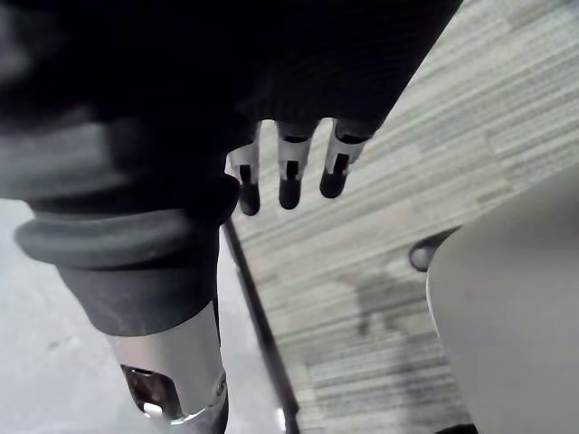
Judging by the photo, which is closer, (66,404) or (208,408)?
(208,408)

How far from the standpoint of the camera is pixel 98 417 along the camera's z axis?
31.7cm

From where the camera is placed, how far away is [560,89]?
1.442ft

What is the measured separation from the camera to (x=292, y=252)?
647mm

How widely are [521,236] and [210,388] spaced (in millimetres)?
164

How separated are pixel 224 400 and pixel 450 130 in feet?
1.895

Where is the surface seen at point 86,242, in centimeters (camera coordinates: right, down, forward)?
(-3.8, 0.4, 5.2)

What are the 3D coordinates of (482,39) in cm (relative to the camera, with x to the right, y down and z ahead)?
(36.1, -33.5, 49.5)

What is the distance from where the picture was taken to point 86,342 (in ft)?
1.110

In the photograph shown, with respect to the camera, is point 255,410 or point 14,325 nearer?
point 14,325

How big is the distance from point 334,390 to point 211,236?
25.03 inches

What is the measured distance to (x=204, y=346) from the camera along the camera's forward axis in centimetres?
8.2

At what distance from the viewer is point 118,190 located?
0.048 m

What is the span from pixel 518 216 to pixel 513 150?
16.66 inches

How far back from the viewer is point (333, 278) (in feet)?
1.965

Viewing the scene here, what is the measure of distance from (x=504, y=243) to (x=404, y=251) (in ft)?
1.332

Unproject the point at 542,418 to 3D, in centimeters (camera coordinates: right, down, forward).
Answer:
(11.5, 8.6, 11.8)

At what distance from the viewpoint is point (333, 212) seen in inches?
23.94

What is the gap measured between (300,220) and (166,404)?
570 mm

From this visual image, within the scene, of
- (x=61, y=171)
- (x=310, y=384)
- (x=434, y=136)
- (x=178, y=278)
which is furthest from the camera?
(x=310, y=384)

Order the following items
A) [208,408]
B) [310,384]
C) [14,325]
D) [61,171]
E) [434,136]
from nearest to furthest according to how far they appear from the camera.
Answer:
[61,171], [208,408], [14,325], [434,136], [310,384]

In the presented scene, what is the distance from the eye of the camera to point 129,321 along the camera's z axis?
66 mm

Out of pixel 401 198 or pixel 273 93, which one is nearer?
pixel 273 93
